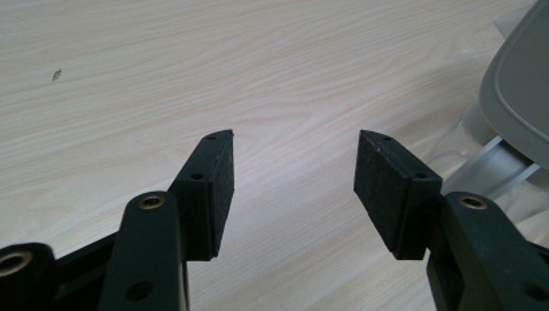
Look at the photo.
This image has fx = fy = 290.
Okay, the surface at (311, 12) versus the surface at (526, 121): which one's closer to the camera? the surface at (526, 121)
Is it more than 20 cm from the camera to the surface at (131, 19)? yep
Guess how far the lid at (528, 94) is from the lens. 12.4 cm
Give me the depth of the surface at (482, 99). 14.1 cm
How much is the distance from the lid at (528, 94) to the surface at (336, 125)? 14.6 cm
Between the surface at (131, 19) and the surface at (174, 133), how far is it? 17.8 cm
